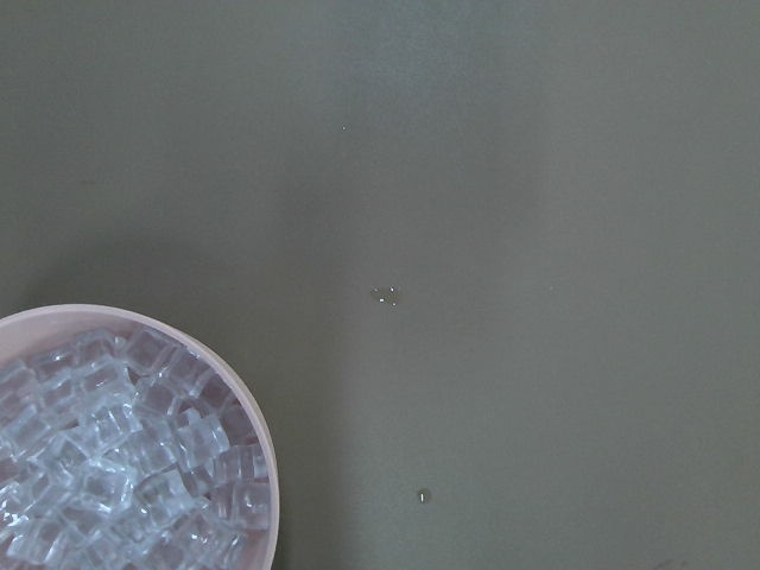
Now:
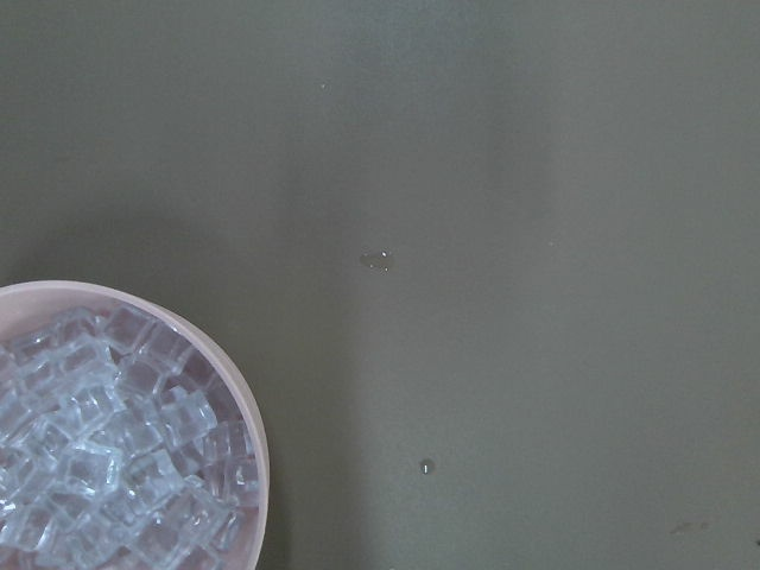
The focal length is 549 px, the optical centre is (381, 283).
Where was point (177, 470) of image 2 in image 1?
[187, 491]
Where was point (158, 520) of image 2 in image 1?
[166, 539]
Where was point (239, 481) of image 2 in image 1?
[247, 504]
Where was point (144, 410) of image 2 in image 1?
[159, 430]
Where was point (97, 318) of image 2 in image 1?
[117, 339]
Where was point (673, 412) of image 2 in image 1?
[659, 453]
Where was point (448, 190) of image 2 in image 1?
[456, 233]
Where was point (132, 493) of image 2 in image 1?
[143, 511]
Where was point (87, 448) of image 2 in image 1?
[102, 465]
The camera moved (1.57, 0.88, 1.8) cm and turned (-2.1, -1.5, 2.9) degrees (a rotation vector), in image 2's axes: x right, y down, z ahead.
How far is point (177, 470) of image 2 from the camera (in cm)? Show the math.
Match in image 1: (187, 491)
Lens distortion: small
Without the rotation = (187, 491) rotated by (2.1, 1.5, -2.9) degrees = (215, 476)
Parallax in x = 215 - 177 = 38 px
Pixels from centre = 215 - 381 = -166 px
Depth = (focal length × move right - pixels from centre × move ahead) / parallax = (549 × 1.57 - (-166) × 1.8) / 38 = (861.93 - (-298.8)) / 38 = 1160.73 / 38 = 30.5 cm
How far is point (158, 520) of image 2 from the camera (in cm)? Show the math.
Match in image 1: (166, 539)
Lens distortion: small
Without the rotation = (166, 539) rotated by (2.1, 1.5, -2.9) degrees = (198, 522)
Parallax in x = 198 - 158 = 40 px
Pixels from centre = 198 - 381 = -183 px
Depth = (focal length × move right - pixels from centre × move ahead) / parallax = (549 × 1.57 - (-183) × 1.8) / 40 = (861.93 - (-329.4)) / 40 = 1191.33 / 40 = 29.8 cm
